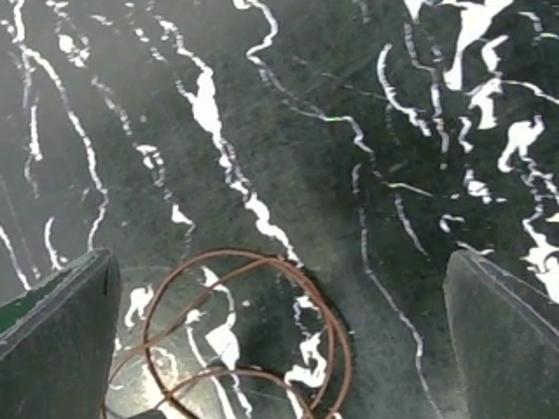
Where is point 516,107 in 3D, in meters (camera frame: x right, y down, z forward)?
(0.091, -0.039, 0.259)

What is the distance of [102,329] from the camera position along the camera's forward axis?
13.6 cm

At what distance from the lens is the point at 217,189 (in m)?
0.31

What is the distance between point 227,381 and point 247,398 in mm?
12

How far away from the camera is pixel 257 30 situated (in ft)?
0.97

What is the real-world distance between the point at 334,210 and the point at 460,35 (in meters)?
0.09

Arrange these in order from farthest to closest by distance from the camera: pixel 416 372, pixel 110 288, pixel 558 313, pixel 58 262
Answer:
pixel 58 262, pixel 416 372, pixel 110 288, pixel 558 313

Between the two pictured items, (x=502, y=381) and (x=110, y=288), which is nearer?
(x=502, y=381)

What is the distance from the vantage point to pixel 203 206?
1.033 feet

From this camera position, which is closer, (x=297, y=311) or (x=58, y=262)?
(x=297, y=311)

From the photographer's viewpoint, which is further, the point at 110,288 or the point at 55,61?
the point at 55,61

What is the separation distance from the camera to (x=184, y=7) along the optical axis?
0.31 m

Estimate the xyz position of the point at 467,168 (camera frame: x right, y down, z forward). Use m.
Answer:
(0.074, -0.016, 0.268)

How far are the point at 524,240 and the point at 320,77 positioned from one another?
0.346ft

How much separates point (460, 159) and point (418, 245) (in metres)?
0.04

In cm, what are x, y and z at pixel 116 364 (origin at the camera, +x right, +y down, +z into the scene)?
(-8.0, 7.6, 34.2)

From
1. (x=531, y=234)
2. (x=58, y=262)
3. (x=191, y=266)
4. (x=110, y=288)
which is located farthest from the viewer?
(x=58, y=262)

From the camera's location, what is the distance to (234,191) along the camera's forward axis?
308 millimetres

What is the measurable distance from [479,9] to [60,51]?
7.95 inches

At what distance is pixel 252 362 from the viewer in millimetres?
313

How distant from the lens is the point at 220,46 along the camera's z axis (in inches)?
11.96

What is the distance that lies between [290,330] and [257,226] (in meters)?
0.05

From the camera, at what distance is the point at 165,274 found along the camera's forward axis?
0.33 meters
